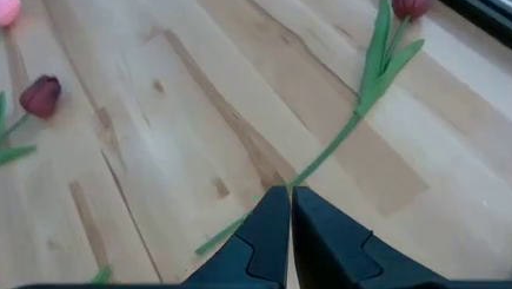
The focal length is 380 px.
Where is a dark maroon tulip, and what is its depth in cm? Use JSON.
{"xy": [39, 98], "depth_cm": 40.9}
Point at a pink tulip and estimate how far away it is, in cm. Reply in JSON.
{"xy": [5, 6], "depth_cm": 50.8}
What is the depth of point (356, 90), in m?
0.349
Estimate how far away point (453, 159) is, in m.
0.299
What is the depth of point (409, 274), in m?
0.061
